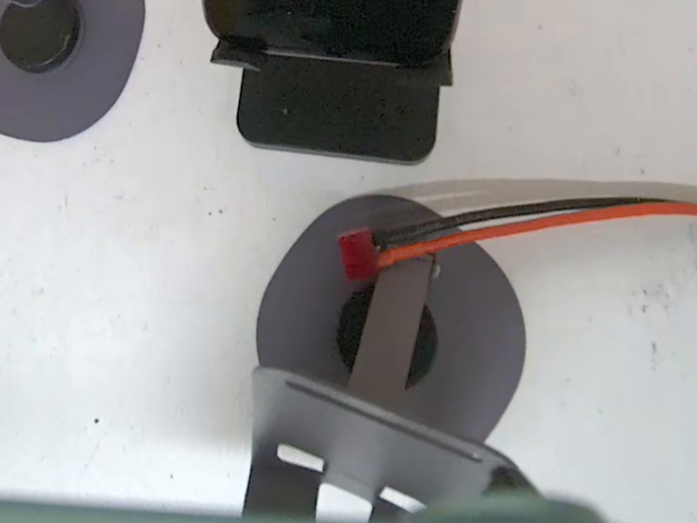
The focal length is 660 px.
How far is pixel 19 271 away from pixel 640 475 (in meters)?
0.214

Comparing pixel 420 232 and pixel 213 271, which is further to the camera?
pixel 213 271

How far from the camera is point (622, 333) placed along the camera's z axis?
235 millimetres

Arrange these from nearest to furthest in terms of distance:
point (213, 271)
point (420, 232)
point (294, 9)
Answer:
point (294, 9) → point (420, 232) → point (213, 271)

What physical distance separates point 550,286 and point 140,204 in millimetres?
142

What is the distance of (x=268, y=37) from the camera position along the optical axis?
0.183 m

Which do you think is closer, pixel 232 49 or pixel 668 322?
pixel 232 49

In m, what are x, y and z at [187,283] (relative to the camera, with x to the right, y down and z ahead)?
(-0.058, 0.007, 0.236)

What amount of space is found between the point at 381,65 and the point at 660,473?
0.143 meters

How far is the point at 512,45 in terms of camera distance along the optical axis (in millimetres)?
239

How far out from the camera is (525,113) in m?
0.238

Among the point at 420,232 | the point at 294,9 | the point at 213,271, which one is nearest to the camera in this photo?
the point at 294,9

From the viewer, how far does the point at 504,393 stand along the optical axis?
0.765 feet

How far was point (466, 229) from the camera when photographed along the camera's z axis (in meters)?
0.233

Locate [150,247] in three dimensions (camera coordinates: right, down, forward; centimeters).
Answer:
(-7.2, -0.5, 23.6)

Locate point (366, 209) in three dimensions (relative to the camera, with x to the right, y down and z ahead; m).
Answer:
(0.005, -0.018, 0.236)

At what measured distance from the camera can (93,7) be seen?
9.39 inches

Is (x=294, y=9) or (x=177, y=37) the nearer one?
(x=294, y=9)

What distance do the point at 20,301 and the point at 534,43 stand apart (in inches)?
8.09

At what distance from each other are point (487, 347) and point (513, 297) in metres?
0.018

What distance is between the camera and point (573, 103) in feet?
0.781

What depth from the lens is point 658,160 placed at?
0.237 metres

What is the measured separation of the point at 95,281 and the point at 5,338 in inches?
1.55
